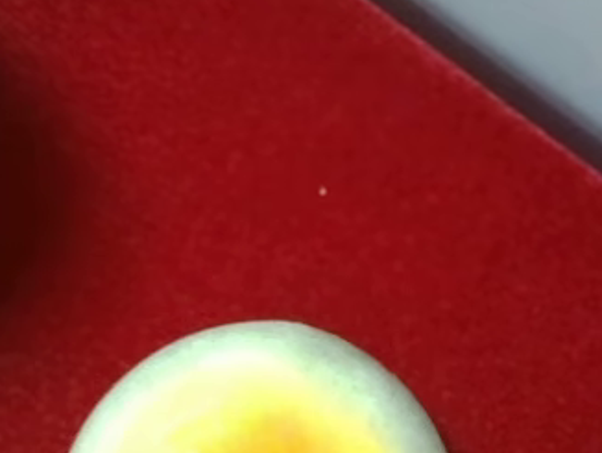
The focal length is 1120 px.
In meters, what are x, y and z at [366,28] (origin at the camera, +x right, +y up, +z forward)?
(0.014, 0.041, 0.233)

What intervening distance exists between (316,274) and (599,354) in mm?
57

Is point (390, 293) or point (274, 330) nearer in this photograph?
point (274, 330)

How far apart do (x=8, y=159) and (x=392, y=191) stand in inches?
3.03

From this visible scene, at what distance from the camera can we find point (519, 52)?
9.10 inches

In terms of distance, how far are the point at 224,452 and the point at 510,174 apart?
81 mm

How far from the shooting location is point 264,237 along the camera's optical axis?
22.2 cm

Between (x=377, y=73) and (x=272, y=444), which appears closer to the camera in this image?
(x=272, y=444)

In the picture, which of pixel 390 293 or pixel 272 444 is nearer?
pixel 272 444

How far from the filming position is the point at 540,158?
0.738 feet

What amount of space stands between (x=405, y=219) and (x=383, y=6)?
0.160 feet

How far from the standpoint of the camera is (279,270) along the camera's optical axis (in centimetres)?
22.0

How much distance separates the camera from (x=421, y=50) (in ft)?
0.76

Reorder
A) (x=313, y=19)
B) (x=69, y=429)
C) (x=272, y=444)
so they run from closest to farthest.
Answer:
(x=272, y=444) → (x=69, y=429) → (x=313, y=19)

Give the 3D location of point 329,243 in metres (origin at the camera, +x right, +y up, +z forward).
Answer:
(0.006, -0.003, 0.221)

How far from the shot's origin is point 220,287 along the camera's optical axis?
0.22 m

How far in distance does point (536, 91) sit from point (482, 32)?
1.7cm

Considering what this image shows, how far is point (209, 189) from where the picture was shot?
0.738 feet

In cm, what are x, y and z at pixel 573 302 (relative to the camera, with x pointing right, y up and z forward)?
(5.3, -1.5, 21.7)

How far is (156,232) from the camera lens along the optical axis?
0.22 metres

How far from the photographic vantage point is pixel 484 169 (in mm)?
225

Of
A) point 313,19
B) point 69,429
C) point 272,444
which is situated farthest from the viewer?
point 313,19

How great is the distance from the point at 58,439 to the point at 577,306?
10.2cm
